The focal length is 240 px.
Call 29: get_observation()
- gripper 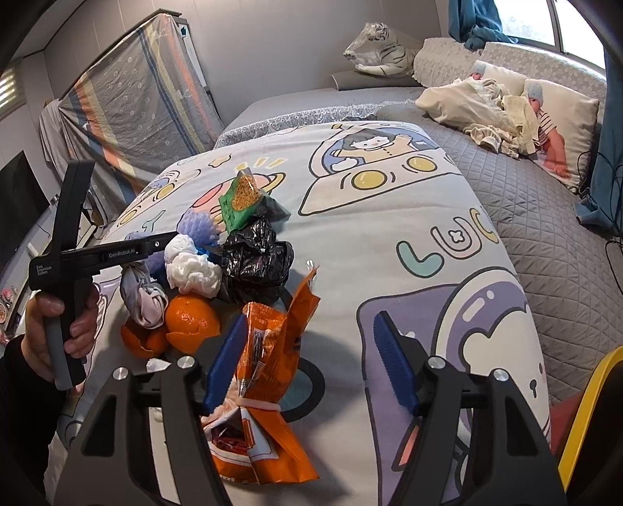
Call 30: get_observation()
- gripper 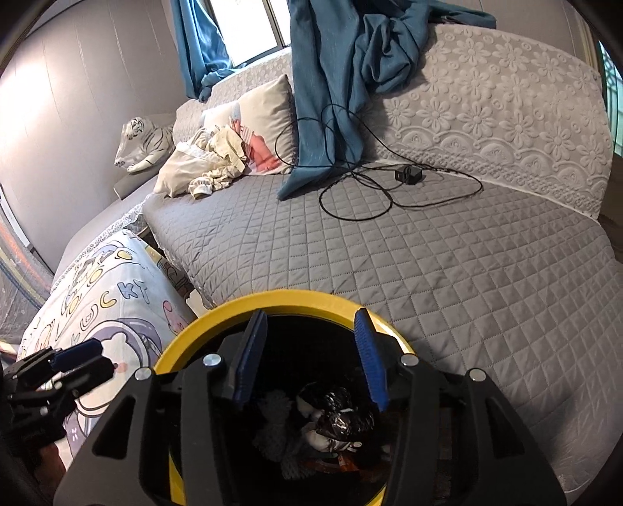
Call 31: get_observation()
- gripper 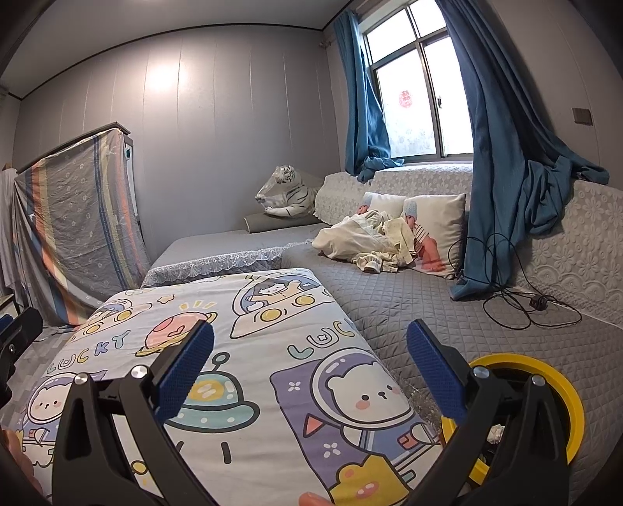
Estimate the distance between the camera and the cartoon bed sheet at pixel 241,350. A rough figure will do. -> 383 mm
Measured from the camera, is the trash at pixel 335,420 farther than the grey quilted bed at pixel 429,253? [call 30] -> nope
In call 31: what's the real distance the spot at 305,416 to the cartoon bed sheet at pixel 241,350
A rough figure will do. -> 185 mm
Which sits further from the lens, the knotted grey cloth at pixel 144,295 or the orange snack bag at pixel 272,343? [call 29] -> the knotted grey cloth
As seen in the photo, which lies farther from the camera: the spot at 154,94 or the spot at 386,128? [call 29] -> the spot at 154,94
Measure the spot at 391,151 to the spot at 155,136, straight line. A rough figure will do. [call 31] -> 2322 mm
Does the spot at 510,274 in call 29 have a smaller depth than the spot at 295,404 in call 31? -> yep
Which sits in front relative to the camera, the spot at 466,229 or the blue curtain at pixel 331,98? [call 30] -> the spot at 466,229
